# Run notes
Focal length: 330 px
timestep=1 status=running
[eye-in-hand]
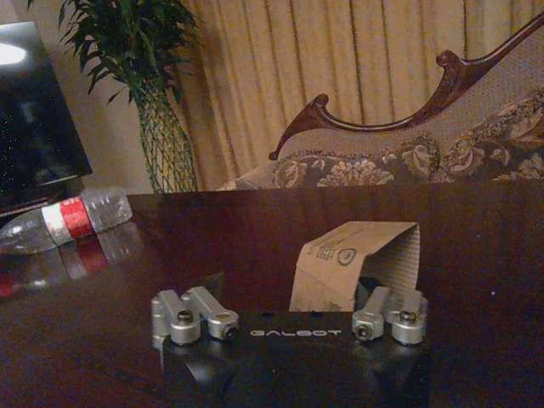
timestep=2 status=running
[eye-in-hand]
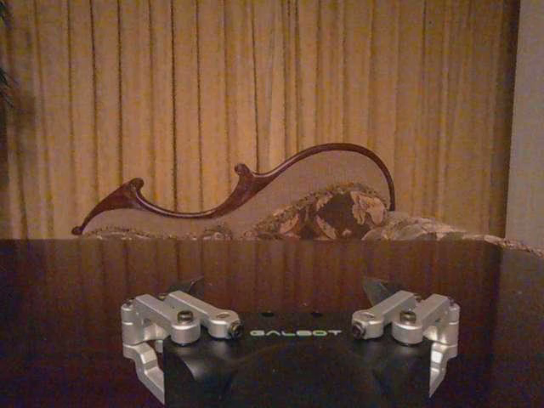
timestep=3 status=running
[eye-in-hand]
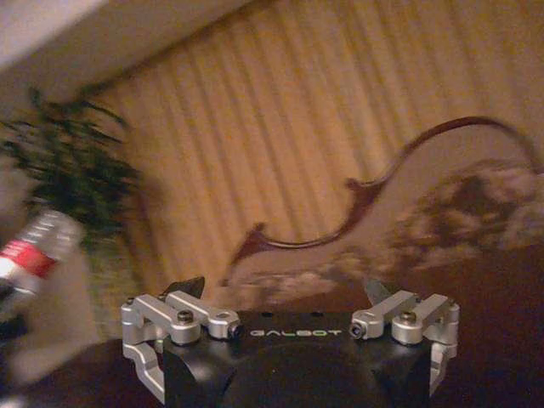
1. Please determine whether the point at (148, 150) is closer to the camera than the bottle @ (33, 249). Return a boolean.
false
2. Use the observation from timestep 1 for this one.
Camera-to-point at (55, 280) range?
0.41 metres
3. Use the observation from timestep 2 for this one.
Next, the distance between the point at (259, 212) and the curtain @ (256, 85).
0.99 metres
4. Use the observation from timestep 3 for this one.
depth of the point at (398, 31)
2.08 metres
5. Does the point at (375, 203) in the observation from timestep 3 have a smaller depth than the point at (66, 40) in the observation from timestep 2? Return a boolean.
true
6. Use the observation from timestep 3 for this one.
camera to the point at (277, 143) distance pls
2.36 metres
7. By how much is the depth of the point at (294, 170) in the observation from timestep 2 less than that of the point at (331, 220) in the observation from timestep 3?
0.60 metres
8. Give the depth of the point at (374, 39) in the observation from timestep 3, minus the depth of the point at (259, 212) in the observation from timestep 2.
0.41 metres
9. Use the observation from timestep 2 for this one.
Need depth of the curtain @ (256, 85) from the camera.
2.22 metres
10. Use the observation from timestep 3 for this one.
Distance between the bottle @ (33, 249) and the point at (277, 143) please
1.98 metres
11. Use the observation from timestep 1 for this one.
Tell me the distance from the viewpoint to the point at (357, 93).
2.06 metres
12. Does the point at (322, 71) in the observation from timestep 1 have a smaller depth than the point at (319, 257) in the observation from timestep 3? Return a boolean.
false
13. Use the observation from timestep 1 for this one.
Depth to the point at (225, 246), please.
0.40 metres
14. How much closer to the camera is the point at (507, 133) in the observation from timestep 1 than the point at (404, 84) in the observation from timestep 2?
1.13 metres
